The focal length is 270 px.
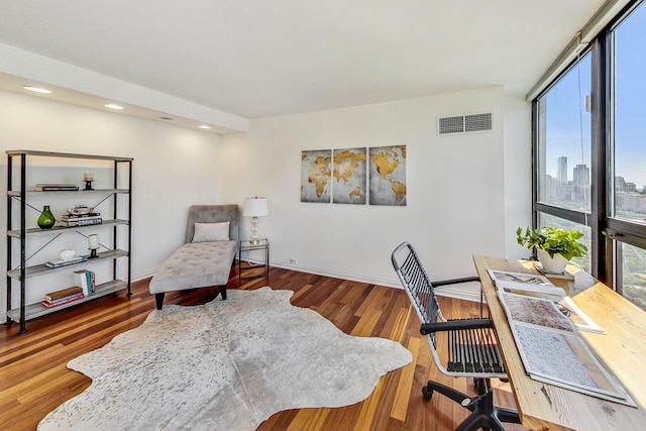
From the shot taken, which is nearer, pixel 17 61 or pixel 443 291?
pixel 17 61

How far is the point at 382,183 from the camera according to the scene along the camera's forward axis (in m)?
3.69

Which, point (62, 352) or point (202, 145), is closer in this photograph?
point (62, 352)

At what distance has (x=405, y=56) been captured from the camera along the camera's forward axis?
2352mm

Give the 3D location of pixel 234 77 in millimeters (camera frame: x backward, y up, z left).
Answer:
(-2838, 1445, 923)

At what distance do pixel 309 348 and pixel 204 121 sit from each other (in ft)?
11.0

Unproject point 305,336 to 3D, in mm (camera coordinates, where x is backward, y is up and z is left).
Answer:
(-2479, -1106, 161)

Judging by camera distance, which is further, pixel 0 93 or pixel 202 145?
pixel 202 145

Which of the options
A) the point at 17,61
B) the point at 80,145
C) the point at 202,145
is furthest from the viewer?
the point at 202,145

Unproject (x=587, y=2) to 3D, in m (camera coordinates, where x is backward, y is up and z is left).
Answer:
(-1.68, 1.32, -1.64)

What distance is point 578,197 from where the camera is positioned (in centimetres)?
229

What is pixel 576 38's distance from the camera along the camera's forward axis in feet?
6.67

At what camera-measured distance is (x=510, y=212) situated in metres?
3.35

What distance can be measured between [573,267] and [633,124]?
972mm

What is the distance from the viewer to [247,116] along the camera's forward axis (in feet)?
14.7

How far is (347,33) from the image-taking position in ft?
6.63

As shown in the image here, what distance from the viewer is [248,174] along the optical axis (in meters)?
4.79

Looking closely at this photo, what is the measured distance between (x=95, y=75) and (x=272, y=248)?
310 cm

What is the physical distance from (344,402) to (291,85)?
301 centimetres

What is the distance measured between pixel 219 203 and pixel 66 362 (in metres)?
3.30

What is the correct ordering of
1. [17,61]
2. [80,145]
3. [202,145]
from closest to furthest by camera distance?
1. [17,61]
2. [80,145]
3. [202,145]

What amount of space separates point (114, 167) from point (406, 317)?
4.01 meters

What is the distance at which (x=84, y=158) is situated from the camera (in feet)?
10.5
